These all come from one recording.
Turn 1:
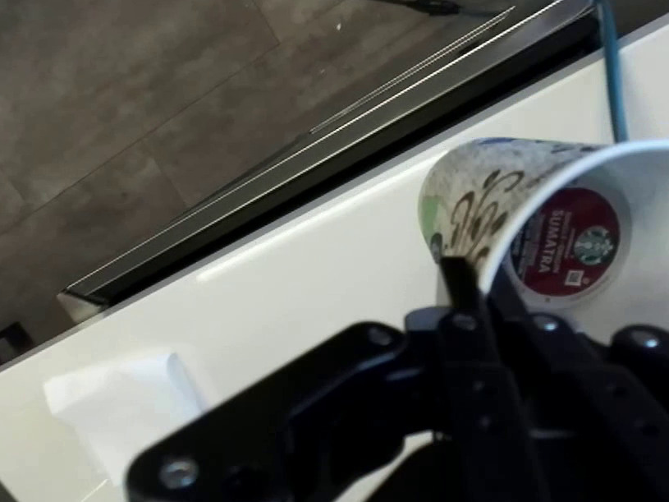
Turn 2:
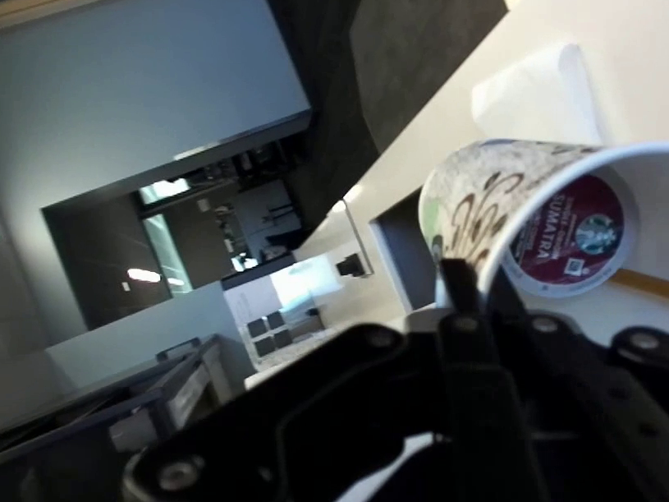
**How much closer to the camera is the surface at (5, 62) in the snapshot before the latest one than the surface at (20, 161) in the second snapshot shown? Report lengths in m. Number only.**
3.057

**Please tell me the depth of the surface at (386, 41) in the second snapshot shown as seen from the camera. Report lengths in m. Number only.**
3.430

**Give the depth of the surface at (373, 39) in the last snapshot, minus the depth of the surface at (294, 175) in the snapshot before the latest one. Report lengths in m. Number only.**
3.095

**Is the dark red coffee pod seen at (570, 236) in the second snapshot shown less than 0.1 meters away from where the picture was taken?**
no

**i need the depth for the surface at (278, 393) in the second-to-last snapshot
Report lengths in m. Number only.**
0.104

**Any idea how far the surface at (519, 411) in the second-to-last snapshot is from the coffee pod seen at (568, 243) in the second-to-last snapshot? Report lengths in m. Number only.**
0.144

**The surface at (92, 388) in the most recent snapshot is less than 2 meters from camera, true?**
no

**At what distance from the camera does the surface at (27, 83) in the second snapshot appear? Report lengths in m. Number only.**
4.770

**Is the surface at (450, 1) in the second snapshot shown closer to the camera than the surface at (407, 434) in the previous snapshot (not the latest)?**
no

